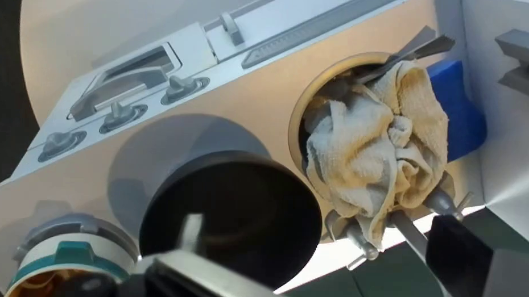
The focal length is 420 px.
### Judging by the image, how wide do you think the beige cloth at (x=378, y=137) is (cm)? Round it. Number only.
15

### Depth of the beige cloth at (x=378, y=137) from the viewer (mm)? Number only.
437

